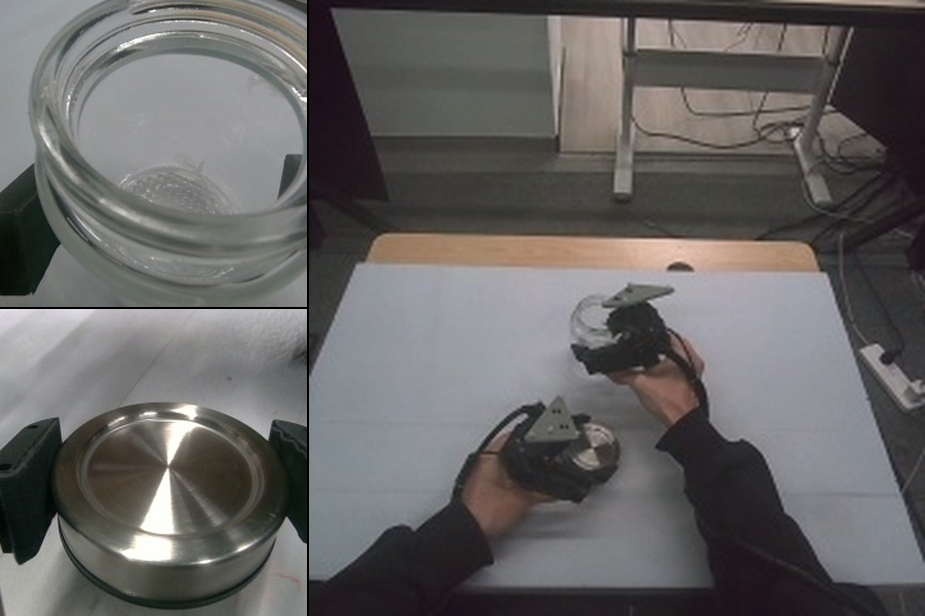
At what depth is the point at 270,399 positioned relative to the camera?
16.2 cm

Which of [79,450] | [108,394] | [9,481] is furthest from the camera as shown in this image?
[108,394]

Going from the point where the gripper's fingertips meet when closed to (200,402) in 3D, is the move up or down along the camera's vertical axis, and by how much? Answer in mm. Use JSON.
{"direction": "up", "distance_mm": 29}

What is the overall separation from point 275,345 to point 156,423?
13.3cm

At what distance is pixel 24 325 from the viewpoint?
0.192 m

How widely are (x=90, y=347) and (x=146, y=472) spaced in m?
0.126

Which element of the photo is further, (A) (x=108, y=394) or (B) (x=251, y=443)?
(A) (x=108, y=394)

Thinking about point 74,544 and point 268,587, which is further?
point 268,587

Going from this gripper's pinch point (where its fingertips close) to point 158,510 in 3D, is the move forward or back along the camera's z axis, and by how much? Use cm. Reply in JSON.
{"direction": "back", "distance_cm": 2.8}

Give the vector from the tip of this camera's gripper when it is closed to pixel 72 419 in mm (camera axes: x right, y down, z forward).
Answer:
(-46, -18, 41)

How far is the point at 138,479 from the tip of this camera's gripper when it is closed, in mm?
24

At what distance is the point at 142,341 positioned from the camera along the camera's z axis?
185 millimetres

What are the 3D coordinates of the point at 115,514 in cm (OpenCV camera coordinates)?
(-1.1, 1.5, 7.9)

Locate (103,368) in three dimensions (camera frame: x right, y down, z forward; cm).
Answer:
(-3.1, -5.8, 17.1)

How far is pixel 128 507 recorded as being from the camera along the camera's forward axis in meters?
0.080

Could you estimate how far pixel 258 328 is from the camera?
0.198 meters

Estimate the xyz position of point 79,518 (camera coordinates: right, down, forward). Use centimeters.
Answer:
(-2.0, 1.5, 7.6)

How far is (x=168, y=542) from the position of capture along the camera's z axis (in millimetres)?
72

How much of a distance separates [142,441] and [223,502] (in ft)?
0.116

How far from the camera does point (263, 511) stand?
79 millimetres

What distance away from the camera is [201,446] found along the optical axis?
9.8 cm

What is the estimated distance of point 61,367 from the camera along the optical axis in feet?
0.558

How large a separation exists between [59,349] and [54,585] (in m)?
0.144

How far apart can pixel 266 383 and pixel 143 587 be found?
5.63 inches

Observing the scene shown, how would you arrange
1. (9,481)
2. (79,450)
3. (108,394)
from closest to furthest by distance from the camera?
(9,481), (79,450), (108,394)

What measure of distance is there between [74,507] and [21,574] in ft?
0.169

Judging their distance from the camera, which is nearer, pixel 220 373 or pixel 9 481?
pixel 9 481
